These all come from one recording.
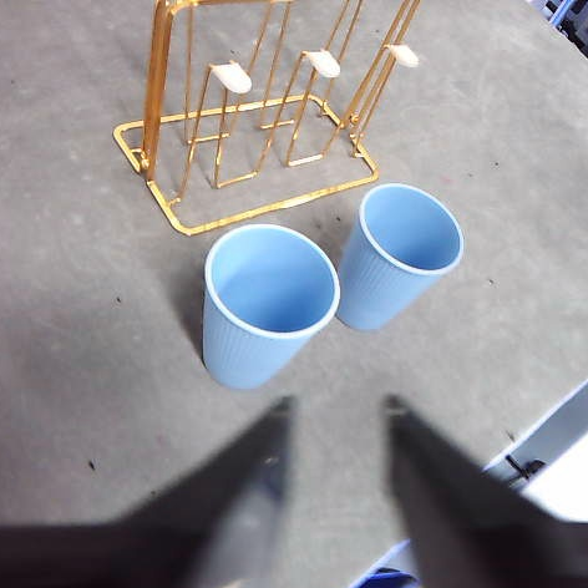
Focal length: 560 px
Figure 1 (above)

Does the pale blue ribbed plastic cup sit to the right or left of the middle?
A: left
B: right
B
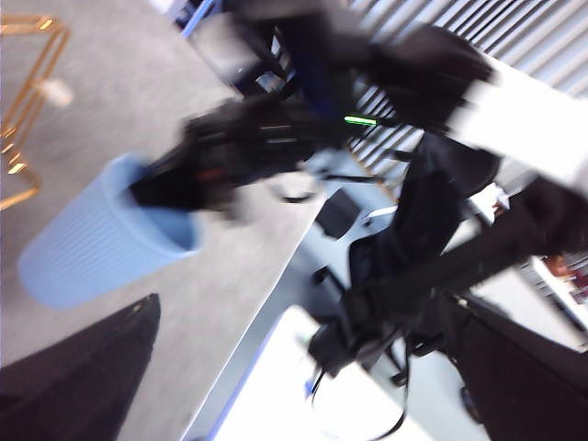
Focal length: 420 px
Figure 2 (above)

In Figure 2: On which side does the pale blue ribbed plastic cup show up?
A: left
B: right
A
